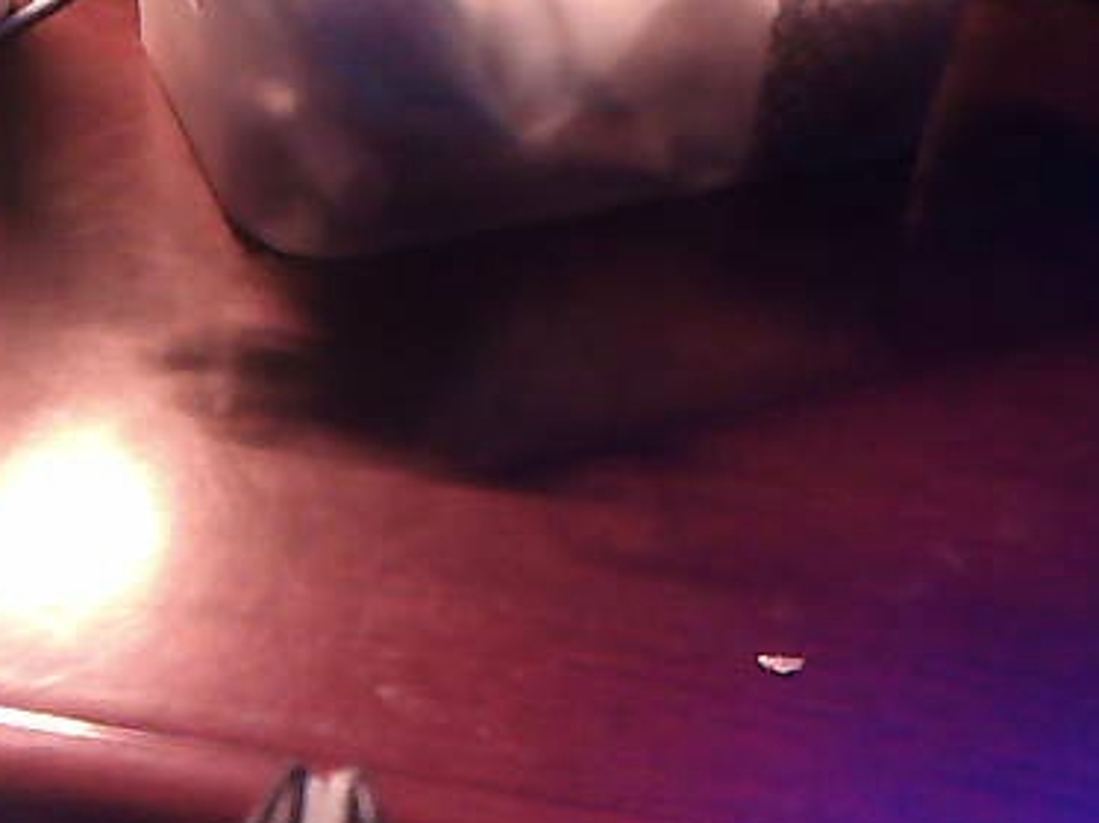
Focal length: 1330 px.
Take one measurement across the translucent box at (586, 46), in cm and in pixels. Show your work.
True span ≈ 22.3 cm
Edge pixels: (157, 71), (952, 25)
Span in pixels = sqrt((952 - 157)^2 + (71 - 25)^2) = 796 px
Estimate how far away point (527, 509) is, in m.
0.271
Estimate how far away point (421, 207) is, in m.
0.334
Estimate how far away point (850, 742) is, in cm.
23.2
